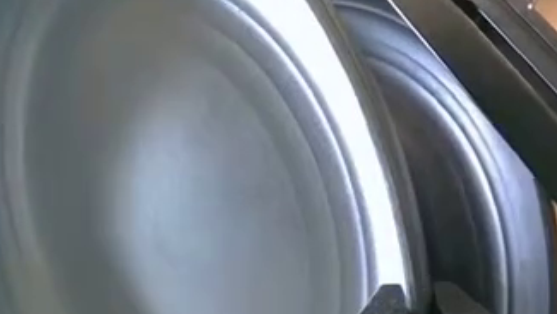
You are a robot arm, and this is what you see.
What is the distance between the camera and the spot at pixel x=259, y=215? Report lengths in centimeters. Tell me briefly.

Around 15.3 cm.

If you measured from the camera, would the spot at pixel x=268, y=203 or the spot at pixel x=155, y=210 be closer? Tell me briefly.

The spot at pixel x=268, y=203, it seems.

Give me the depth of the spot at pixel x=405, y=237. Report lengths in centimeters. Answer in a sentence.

I'd estimate 9.3 cm.

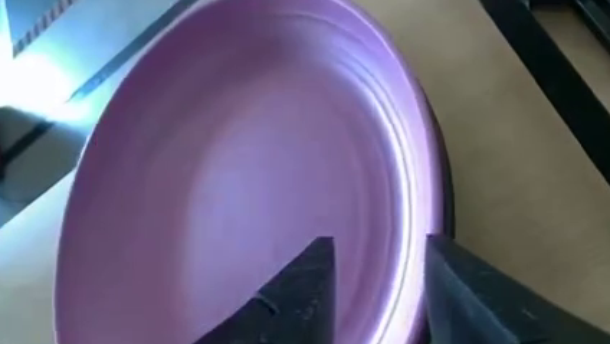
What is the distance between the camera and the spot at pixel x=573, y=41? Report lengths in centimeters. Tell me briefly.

Around 30.5 cm.

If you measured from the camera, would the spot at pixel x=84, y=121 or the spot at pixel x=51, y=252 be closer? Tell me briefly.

The spot at pixel x=51, y=252, it seems.

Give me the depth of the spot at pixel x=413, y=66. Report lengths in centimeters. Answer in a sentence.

I'd estimate 19.6 cm.

